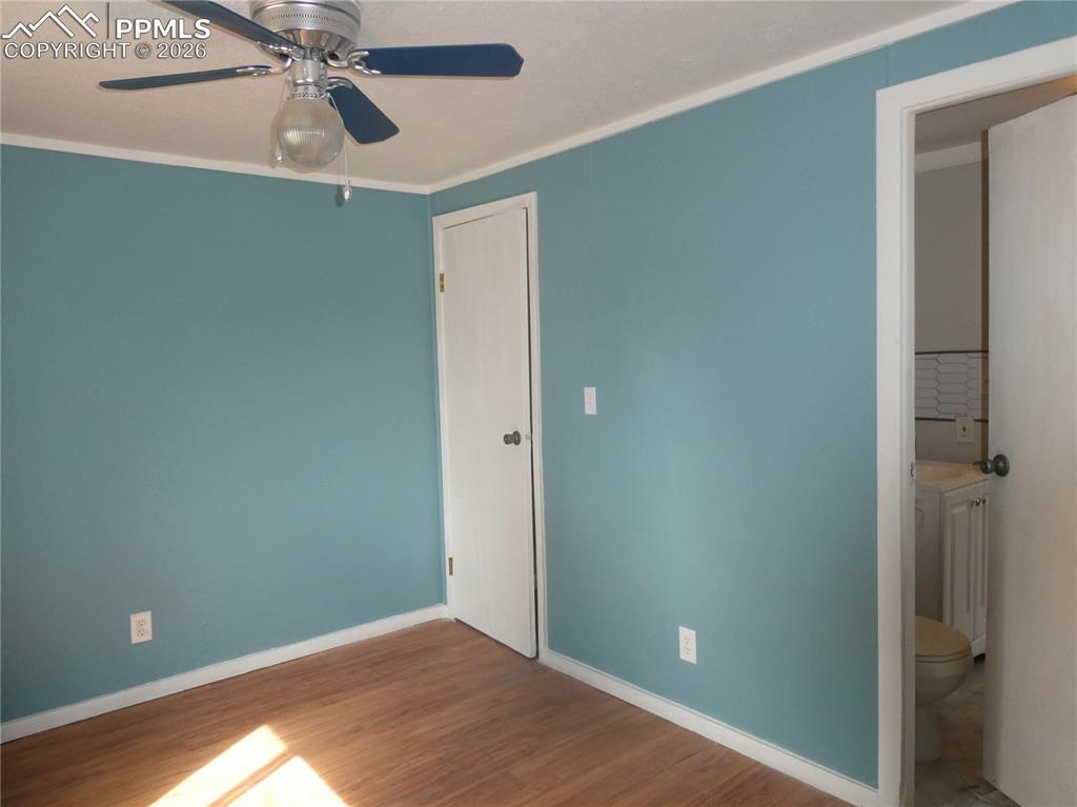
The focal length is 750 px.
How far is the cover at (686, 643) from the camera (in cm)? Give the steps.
Opposite edges: (687, 627), (687, 663)
Physical span ~ 12.6 cm
Span in the image = 663 - 627 = 36 px
Depth = focal length * physical span / span in the image = 750 * 12.6 / 36 = 262.5 cm
